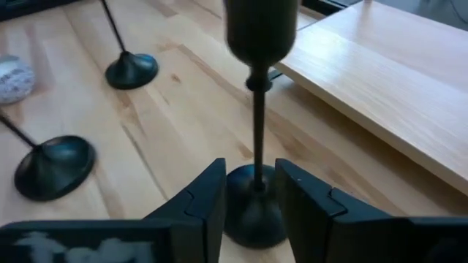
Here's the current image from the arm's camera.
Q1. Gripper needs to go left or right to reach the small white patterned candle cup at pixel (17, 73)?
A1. Left.

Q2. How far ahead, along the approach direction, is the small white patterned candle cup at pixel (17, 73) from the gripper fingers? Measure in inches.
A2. Around 7.4 in.

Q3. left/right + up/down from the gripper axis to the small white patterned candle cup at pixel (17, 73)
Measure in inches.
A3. 10.5 in to the left / 0.8 in up.

